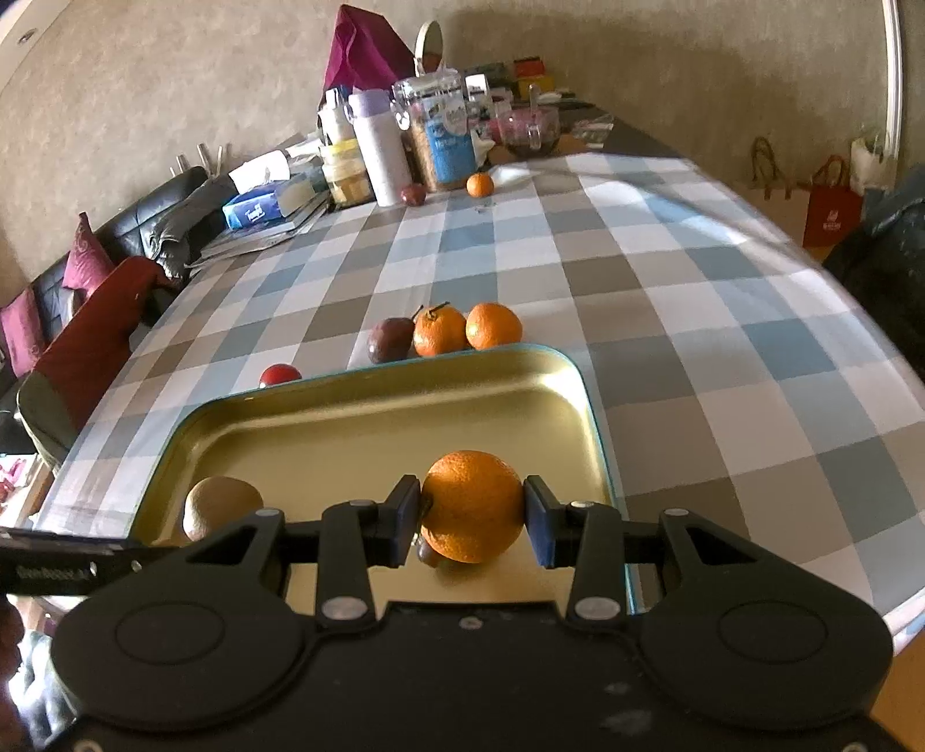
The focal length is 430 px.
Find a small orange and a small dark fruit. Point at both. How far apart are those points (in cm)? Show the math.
Small orange: pixel (473, 520), depth: about 12.1 cm
Small dark fruit: pixel (415, 194), depth: about 57.5 cm
Gap across the image: about 31.6 cm
Depth gap = 57.5 - 12.1 = 45.4 cm
Distance = sqrt(gap across the image^2 + depth gap^2) = sqrt(31.6^2 + 45.4^2) = 55.3 cm
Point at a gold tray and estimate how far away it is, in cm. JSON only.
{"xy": [319, 442], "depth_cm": 28.2}
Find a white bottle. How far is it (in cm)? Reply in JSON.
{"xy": [377, 131], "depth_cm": 54.5}
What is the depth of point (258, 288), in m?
0.514
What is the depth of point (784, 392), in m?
0.233
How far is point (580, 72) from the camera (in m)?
1.317
